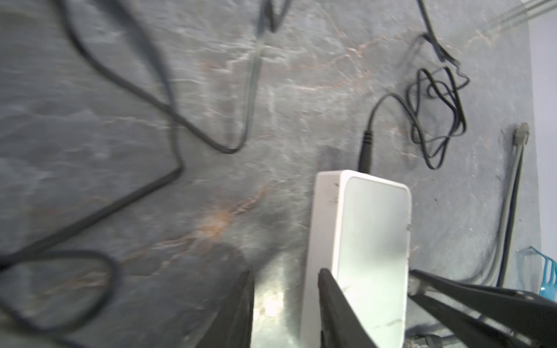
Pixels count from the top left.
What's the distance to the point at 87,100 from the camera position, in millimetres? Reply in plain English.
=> The range from the camera to the point at 87,100 is 74 mm.
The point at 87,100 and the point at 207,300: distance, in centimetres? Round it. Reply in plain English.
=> Between the point at 87,100 and the point at 207,300, the distance is 9 cm.
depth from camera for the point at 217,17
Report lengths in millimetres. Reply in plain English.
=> The depth of the point at 217,17 is 98 mm.
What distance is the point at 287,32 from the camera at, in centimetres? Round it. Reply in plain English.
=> The camera sees the point at 287,32 at a depth of 12 cm.
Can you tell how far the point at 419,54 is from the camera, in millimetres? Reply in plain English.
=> The range from the camera to the point at 419,54 is 194 mm.
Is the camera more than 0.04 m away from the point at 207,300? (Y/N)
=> Y.
